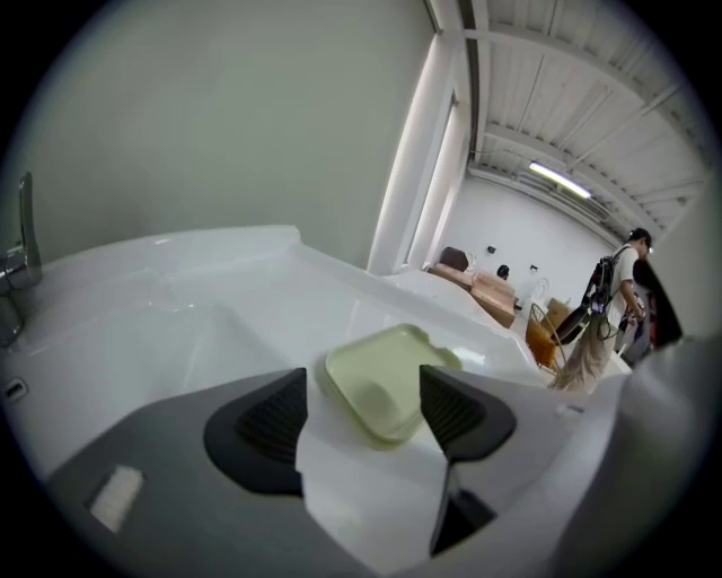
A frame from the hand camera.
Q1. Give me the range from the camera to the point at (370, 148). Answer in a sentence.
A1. The point at (370, 148) is at a depth of 0.64 m.

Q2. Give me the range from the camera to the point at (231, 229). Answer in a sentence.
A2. The point at (231, 229) is at a depth of 0.25 m.

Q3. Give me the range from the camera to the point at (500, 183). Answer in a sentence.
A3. The point at (500, 183) is at a depth of 2.55 m.

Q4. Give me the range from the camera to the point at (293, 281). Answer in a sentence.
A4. The point at (293, 281) is at a depth of 0.25 m.

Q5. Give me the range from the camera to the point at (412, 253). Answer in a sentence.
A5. The point at (412, 253) is at a depth of 1.93 m.

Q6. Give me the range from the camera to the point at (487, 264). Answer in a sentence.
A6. The point at (487, 264) is at a depth of 3.25 m.

